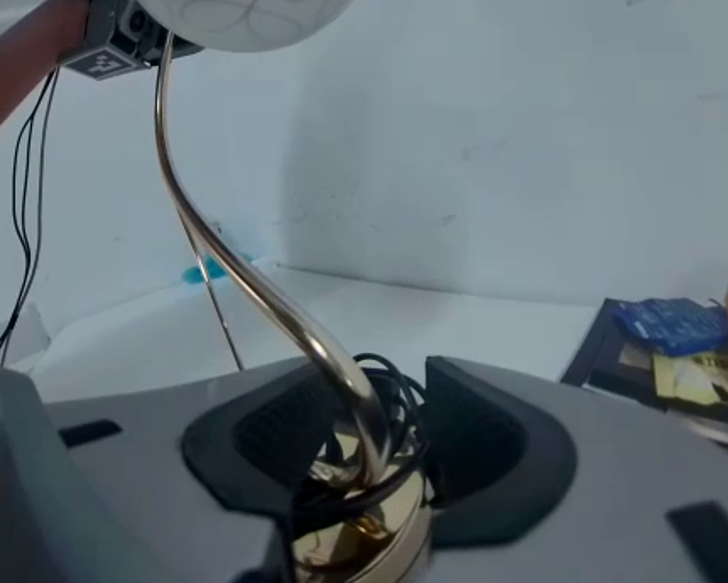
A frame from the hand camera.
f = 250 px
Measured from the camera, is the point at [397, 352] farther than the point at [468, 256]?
No
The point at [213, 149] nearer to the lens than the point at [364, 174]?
No
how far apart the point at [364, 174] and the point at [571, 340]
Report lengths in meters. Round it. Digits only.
0.35
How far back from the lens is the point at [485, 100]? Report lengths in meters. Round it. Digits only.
0.21
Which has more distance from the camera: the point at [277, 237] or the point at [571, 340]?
point at [277, 237]
